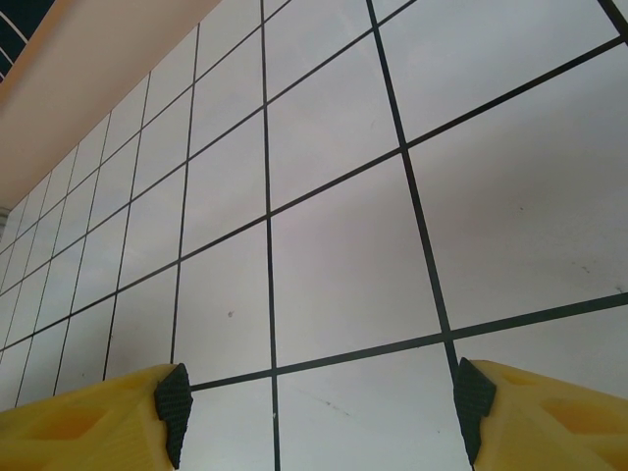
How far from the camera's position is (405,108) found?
21.4 centimetres

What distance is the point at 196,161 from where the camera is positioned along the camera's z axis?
0.345m

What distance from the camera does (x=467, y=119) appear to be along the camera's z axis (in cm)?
18.8

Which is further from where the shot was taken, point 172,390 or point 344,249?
point 344,249

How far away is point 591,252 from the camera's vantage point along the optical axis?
0.456 ft

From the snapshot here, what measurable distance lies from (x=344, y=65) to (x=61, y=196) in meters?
0.509

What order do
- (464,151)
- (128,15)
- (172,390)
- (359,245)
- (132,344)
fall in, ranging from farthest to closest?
(128,15), (132,344), (359,245), (464,151), (172,390)

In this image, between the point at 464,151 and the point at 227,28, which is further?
the point at 227,28

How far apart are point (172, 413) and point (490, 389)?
0.219 ft

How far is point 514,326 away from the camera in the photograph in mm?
147

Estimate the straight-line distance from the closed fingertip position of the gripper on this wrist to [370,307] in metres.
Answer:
0.099

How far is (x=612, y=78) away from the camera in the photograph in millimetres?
153

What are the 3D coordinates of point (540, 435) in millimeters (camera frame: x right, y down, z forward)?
(35, 30, 59)

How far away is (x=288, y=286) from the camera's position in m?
0.227

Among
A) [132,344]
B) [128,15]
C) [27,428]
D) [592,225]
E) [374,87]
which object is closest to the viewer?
[27,428]

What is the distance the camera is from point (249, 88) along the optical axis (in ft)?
1.069

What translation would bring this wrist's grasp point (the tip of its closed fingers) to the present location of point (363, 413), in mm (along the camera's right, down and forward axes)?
(20, 44, 81)

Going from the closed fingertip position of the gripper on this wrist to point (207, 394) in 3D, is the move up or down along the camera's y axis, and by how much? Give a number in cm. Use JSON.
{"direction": "down", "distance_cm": 6.3}

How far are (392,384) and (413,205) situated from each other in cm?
8.4

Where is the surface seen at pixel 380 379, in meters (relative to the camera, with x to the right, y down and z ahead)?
(0.030, 0.063, 0.174)

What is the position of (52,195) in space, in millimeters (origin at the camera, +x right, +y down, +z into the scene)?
(-411, -69, 604)

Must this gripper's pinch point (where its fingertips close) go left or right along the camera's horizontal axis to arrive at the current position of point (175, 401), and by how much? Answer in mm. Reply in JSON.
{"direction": "left", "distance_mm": 33}

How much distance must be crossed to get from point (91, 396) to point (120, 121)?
523 mm

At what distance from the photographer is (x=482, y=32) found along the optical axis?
0.198 meters

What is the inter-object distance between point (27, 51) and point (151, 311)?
416mm

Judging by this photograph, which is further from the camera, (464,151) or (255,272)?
(255,272)

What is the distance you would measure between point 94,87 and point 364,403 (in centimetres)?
56.8
